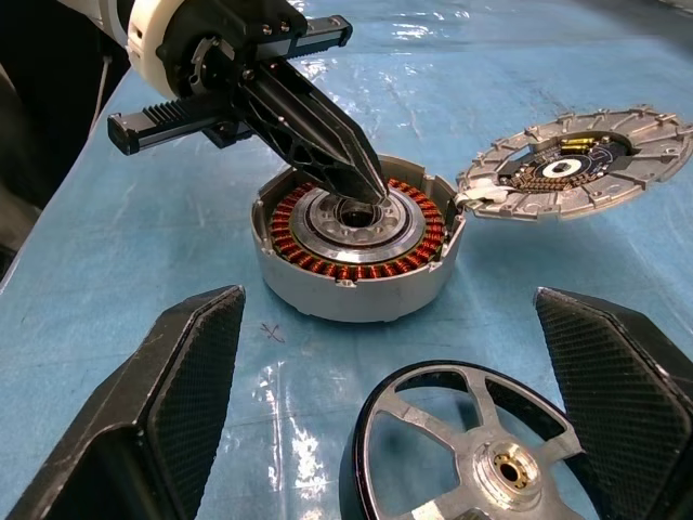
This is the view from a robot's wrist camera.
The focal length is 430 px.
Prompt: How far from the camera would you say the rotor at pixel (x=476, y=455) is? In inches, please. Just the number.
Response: 4.7

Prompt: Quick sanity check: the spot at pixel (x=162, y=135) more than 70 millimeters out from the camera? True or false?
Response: true

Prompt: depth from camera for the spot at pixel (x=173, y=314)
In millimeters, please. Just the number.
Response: 76

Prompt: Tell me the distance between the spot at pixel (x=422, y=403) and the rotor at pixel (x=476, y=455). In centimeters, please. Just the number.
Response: 3.9

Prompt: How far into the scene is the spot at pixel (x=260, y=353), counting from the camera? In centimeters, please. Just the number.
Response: 17.4

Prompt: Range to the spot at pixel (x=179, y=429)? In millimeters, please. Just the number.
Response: 64

